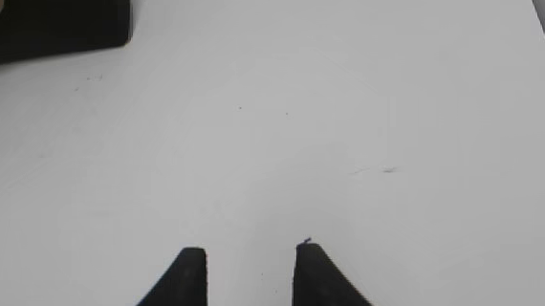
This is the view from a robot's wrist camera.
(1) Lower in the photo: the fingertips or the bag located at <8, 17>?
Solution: The fingertips are lower in the photo.
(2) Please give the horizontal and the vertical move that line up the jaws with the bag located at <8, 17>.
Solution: That's 21.1 centimetres to the left and 3.6 centimetres up.
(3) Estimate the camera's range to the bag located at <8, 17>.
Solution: Maybe 42.0 centimetres.
